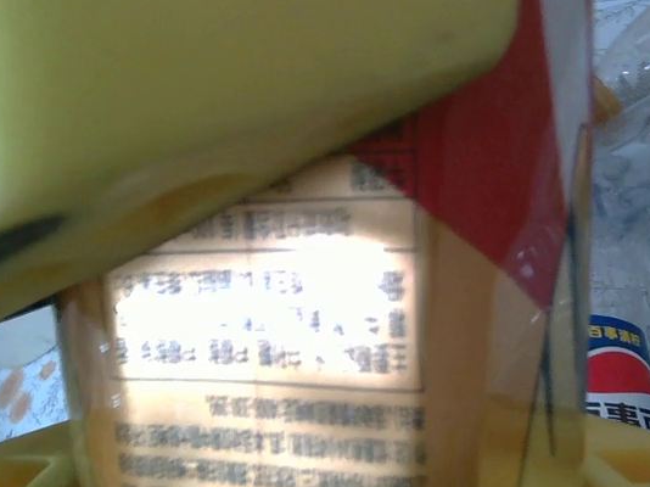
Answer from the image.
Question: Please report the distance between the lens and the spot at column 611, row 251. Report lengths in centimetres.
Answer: 24.8cm.

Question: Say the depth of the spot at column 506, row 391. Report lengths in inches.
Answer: 2.2in.

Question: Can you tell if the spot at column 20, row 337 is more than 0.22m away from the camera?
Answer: Yes.

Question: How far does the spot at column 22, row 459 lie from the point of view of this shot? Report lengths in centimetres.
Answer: 6.9cm.

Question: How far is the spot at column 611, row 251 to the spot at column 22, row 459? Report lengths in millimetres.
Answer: 265mm.

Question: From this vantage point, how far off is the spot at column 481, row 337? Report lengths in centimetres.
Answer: 5.4cm.

